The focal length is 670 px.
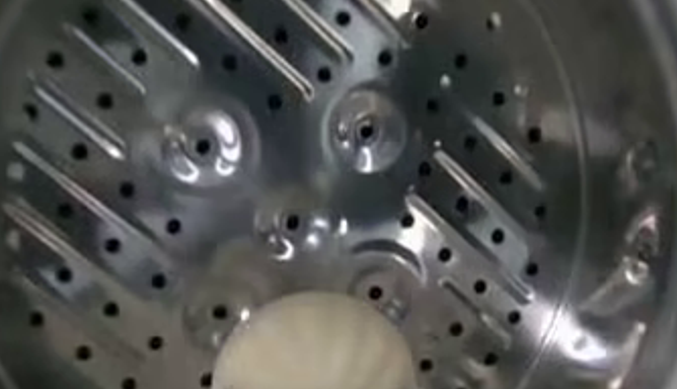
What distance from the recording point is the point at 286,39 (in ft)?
0.93

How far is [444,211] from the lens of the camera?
0.30m

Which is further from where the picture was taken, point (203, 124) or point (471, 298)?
point (471, 298)

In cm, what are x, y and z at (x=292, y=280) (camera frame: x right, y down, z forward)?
(-2.1, 3.8, 29.1)

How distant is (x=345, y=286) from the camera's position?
0.30m

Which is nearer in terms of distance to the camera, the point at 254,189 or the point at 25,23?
the point at 25,23

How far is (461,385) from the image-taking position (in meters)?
0.32

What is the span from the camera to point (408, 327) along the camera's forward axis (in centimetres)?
30.6

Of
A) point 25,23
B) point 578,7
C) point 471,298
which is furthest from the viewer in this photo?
point 471,298

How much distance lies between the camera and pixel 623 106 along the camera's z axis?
0.927ft

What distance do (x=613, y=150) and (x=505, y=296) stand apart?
79mm

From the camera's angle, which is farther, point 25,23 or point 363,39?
point 363,39

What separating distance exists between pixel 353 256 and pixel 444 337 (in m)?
0.06

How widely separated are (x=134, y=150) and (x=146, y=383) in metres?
0.10

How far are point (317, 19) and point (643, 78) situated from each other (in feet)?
0.42

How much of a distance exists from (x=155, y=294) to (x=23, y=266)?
5.5cm

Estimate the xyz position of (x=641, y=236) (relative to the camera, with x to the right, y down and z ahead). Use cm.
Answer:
(12.6, 1.8, 28.6)

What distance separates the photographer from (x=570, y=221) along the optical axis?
1.038 ft

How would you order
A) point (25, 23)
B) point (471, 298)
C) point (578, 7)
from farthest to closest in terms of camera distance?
point (471, 298)
point (578, 7)
point (25, 23)

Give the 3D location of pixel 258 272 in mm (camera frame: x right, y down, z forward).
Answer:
(-35, 34, 287)

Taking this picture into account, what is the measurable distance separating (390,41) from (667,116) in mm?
112

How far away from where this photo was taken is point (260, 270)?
287 millimetres

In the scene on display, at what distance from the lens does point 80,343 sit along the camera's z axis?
272 millimetres
